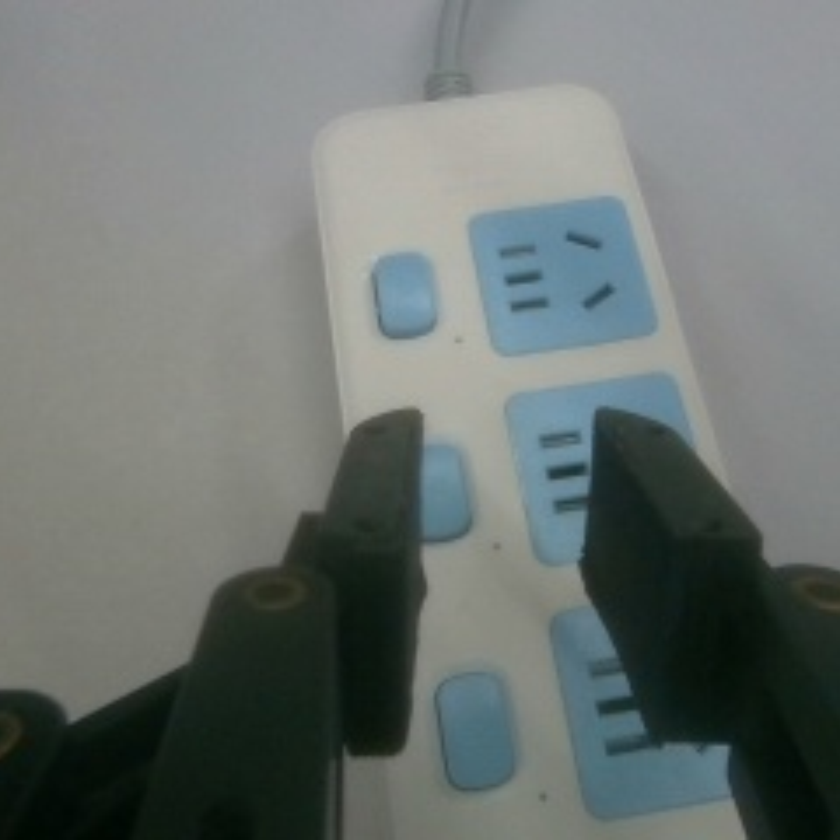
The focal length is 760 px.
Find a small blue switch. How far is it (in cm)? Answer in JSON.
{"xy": [400, 271], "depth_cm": 15.8}
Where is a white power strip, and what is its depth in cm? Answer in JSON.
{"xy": [498, 299], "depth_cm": 15.7}
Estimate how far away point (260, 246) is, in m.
0.20
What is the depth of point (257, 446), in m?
0.18
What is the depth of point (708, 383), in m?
0.18
